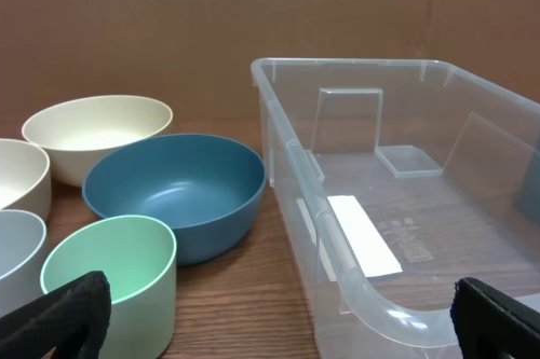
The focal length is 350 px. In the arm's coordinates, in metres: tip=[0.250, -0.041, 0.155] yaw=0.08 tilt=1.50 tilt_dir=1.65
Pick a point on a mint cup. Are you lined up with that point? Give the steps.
Mint cup: at (123, 246)
Spot straight below the gripper: below the image
Offset right in the image ≈ -0.110 m
Offset up in the image ≈ 0.125 m
Image right, in the arm's axes = (cos(yaw), sin(yaw)) = (cos(0.08), sin(0.08)) = (0.997, 0.080)
Image up, in the arm's axes = (-sin(yaw), cos(yaw)) = (-0.080, 0.997)
Move = offset right × image right + offset up × image up = -0.110 × (0.997, 0.080) + 0.125 × (-0.080, 0.997) = (-0.120, 0.116) m
Goal = tip + move = (0.250, -0.041) + (-0.120, 0.116) = (0.130, 0.075) m
Distance to move = √((-0.120)² + 0.116²) = 0.167 m
Lined up (within 0.02 m)? 0.167 ≥ 0.02, so no
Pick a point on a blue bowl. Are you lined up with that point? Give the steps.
Blue bowl: at (186, 179)
Spot straight below the gripper: below the image
Offset right in the image ≈ -0.108 m
Offset up in the image ≈ 0.289 m
Image right, in the arm's axes = (cos(yaw), sin(yaw)) = (cos(0.08), sin(0.08)) = (0.997, 0.080)
Image up, in the arm's axes = (-sin(yaw), cos(yaw)) = (-0.080, 0.997)
Move = offset right × image right + offset up × image up = -0.108 × (0.997, 0.080) + 0.289 × (-0.080, 0.997) = (-0.131, 0.279) m
Goal = tip + move = (0.250, -0.041) + (-0.131, 0.279) = (0.119, 0.238) m
Distance to move = √((-0.131)² + 0.279²) = 0.308 m
Lined up (within 0.02 m)? 0.308 ≥ 0.02, so no
